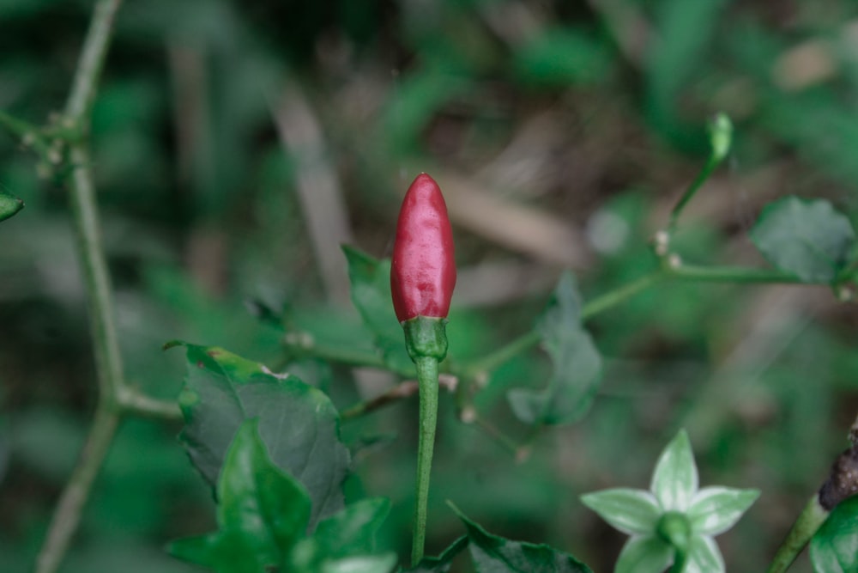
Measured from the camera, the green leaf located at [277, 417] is 15 centimetres away.
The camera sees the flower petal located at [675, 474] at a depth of 17 centimetres.
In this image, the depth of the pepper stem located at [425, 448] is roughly 14 centimetres.
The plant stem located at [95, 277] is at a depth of 22 centimetres.
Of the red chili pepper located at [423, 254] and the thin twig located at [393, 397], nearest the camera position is the red chili pepper.
